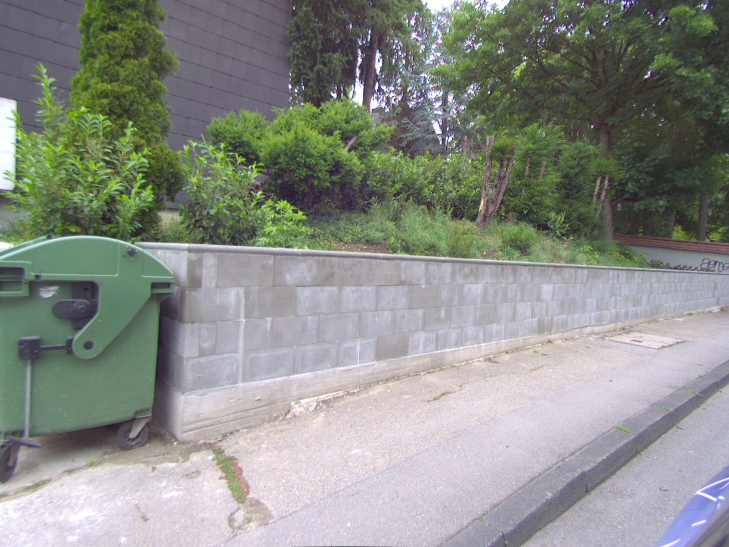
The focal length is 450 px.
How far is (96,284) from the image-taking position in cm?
281

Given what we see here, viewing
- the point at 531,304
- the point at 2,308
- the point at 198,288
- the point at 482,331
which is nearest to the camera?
the point at 2,308

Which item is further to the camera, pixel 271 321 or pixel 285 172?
pixel 285 172

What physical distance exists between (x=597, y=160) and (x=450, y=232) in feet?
31.2

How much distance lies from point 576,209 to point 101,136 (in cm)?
1262

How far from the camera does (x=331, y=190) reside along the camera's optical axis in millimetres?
7540

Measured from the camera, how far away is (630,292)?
9570 mm

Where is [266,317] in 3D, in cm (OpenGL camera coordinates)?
(-81, -35, -372)

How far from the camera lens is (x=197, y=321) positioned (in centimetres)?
332

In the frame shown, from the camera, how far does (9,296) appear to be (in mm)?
2580

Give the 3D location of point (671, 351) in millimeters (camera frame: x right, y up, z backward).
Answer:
(4680, -1149, -7104)

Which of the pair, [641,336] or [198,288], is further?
[641,336]

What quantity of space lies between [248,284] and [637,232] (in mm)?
27165

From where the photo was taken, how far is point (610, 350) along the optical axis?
22.5 ft

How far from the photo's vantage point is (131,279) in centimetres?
290

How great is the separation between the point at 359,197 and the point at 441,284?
389 cm

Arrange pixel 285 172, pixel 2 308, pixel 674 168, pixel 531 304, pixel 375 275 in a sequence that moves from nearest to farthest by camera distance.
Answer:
1. pixel 2 308
2. pixel 375 275
3. pixel 285 172
4. pixel 531 304
5. pixel 674 168

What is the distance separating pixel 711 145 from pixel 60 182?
20.1m

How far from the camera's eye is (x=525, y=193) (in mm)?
12280

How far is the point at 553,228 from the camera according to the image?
1315 cm

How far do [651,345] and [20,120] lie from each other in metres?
8.85

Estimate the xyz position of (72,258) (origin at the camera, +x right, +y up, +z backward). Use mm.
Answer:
(-1778, 90, -2686)

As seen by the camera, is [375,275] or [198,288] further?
[375,275]
